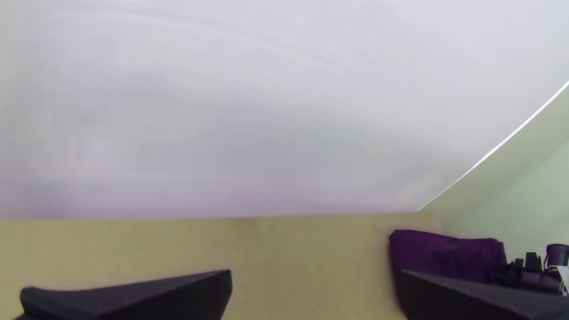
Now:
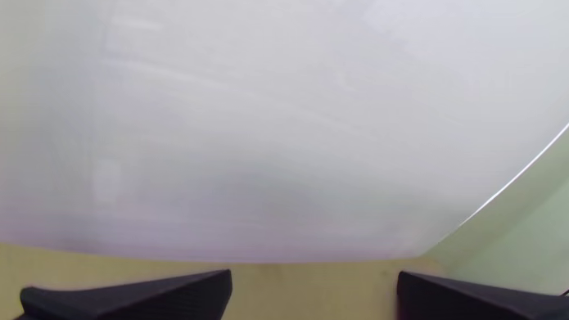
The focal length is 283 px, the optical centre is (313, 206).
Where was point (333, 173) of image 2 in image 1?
[316, 114]
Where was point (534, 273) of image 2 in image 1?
[534, 234]
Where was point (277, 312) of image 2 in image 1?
[254, 273]
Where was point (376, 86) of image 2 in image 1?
[359, 12]
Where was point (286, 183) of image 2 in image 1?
[263, 127]
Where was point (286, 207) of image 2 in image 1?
[265, 155]
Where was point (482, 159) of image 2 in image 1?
[482, 106]
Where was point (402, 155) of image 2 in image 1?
[394, 94]
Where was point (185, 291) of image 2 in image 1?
on the gripper
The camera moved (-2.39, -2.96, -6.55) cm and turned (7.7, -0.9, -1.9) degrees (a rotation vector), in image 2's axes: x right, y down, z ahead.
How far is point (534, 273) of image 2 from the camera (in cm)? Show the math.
Match in image 1: (534, 234)
Lens distortion: too large to triangulate
Depth by eye ≈ 146.8 cm
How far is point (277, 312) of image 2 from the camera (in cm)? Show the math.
Match in image 1: (254, 273)
Lens distortion: small
Corrected for the turn = (254, 273) rotated by (-7.7, 0.9, 1.9) degrees = (253, 312)
Shift in x = 253 - 277 = -24 px
Pixels from centre = 253 - 313 = -60 px
Depth = (focal length · move right - pixels from centre · move ahead) / shift = (283 · (-2.39) - (-60) · (-6.55)) / (-24) = (-676.37 - 393) / (-24) = -1069.37 / (-24) = 44.6 cm
